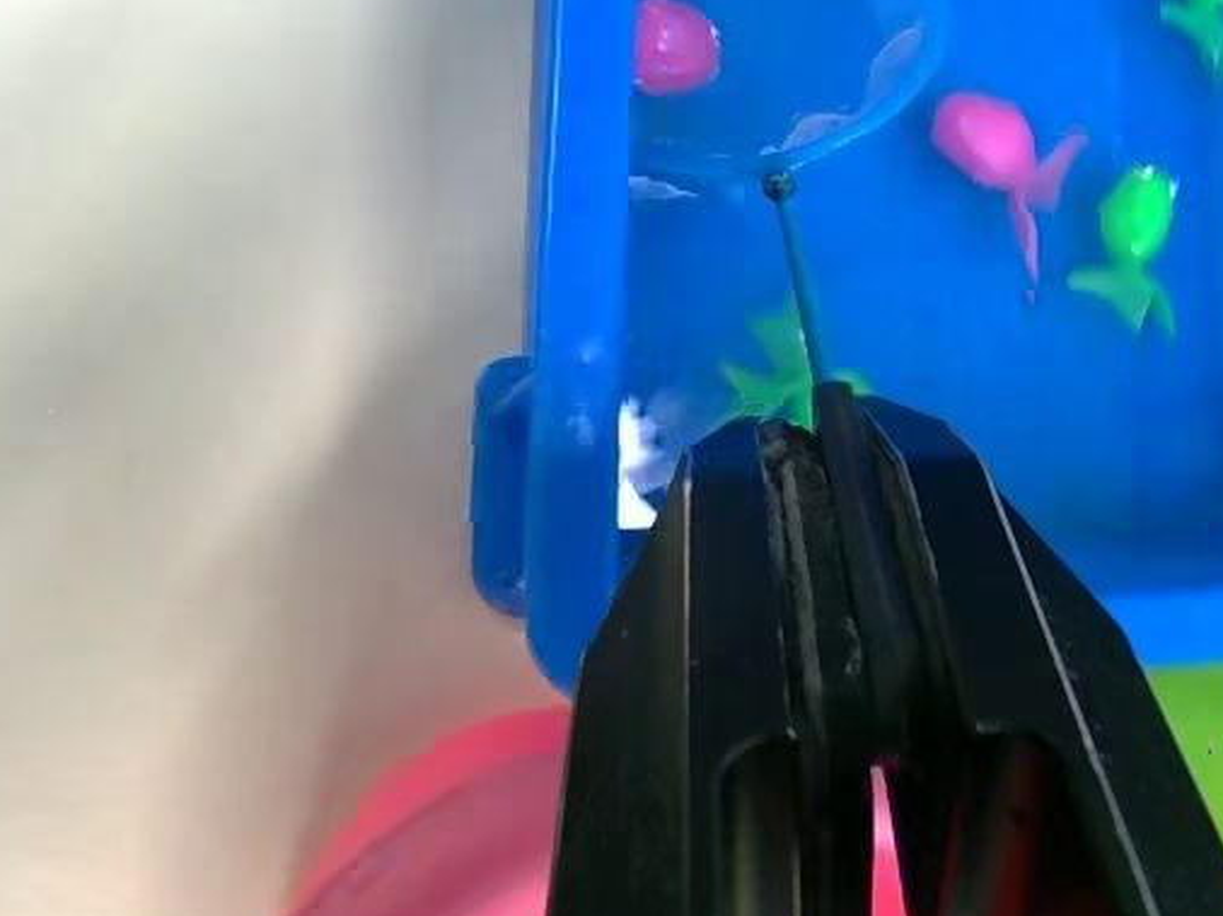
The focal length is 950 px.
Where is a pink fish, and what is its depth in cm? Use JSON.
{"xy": [677, 37], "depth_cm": 18.5}
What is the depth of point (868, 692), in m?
0.061
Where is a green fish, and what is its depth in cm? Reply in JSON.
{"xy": [1139, 206], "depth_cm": 21.6}
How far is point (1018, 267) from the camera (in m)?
0.211
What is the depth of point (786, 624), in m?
0.063
